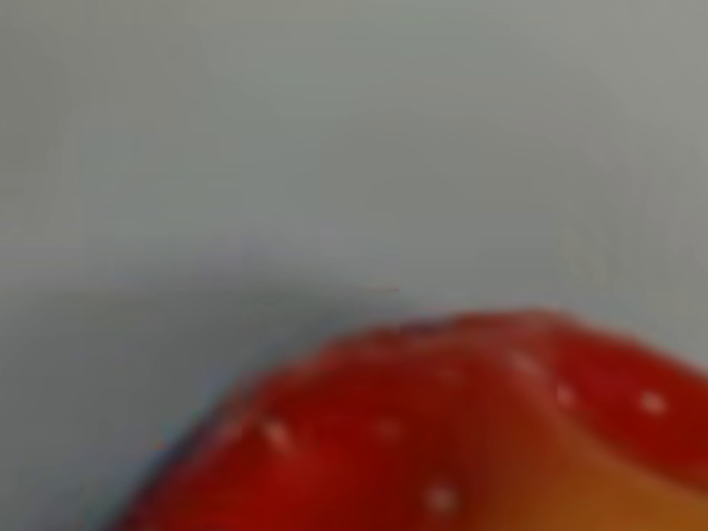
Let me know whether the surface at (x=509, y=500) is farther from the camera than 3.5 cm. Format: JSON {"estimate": true}
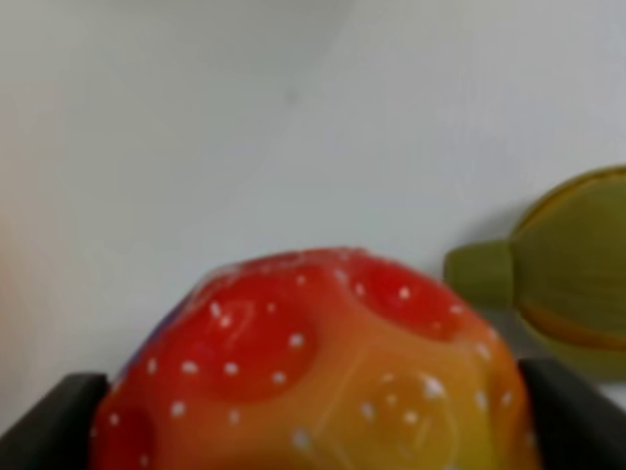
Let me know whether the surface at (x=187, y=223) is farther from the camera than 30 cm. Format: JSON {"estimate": false}
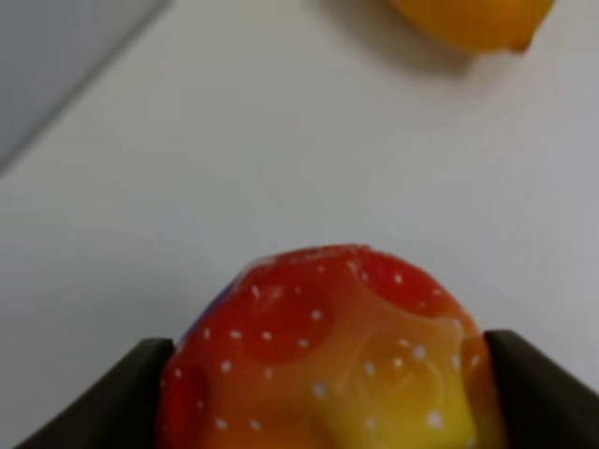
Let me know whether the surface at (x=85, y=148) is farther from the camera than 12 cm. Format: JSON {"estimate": true}
